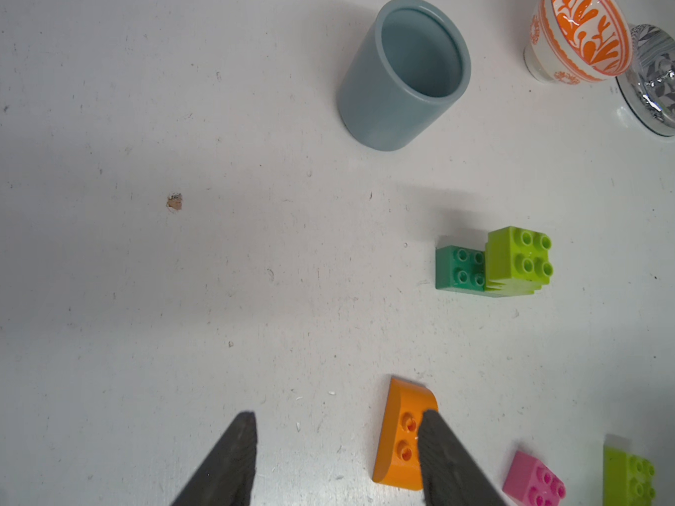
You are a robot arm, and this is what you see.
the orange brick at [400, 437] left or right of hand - right
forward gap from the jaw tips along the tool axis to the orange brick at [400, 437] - 0.080 m
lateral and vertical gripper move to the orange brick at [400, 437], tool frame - right 0.052 m, then down 0.130 m
